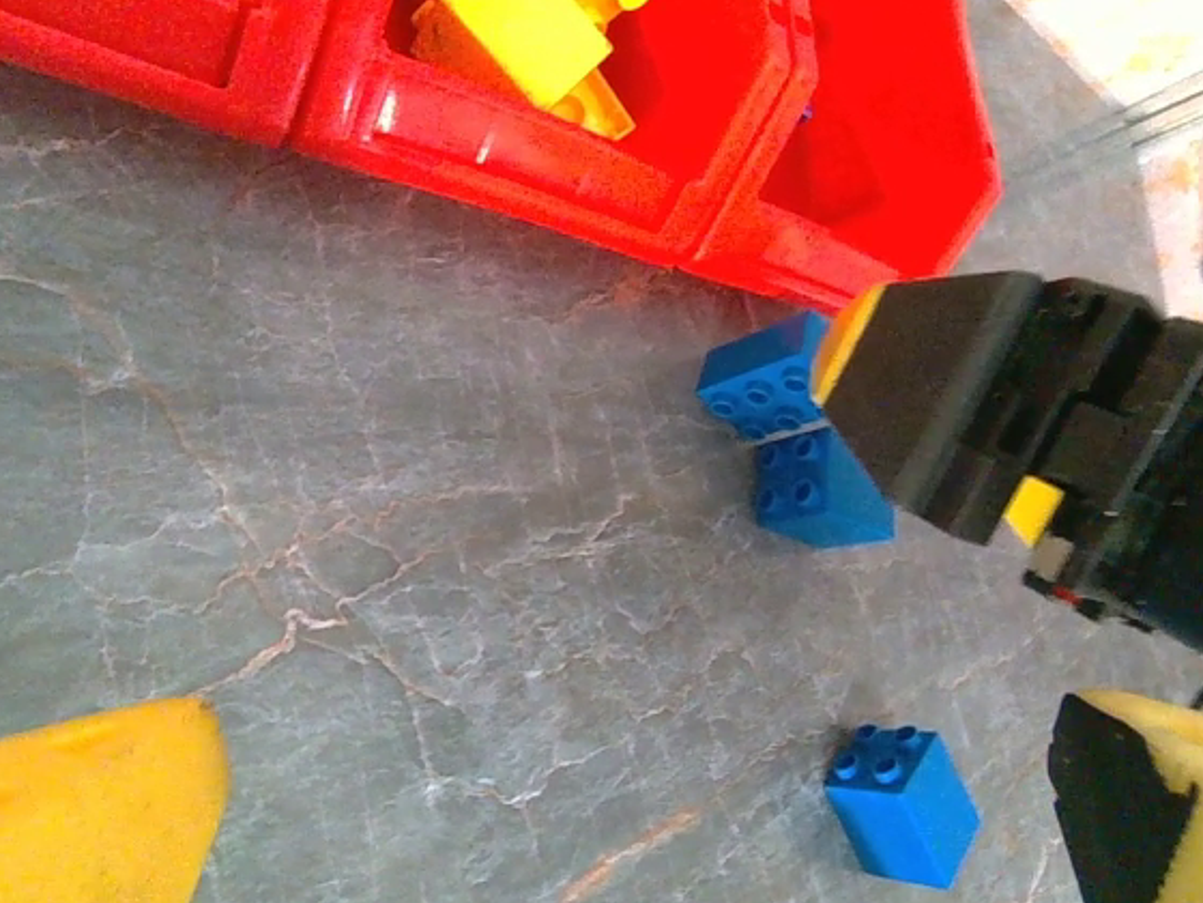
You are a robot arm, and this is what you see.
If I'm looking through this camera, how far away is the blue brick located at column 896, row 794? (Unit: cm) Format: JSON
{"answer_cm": 27.1}

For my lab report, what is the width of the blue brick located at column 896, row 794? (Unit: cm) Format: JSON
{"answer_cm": 4.2}

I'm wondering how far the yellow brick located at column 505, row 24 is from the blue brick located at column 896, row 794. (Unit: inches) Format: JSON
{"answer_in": 10.2}

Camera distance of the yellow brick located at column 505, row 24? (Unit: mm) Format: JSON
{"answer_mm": 219}

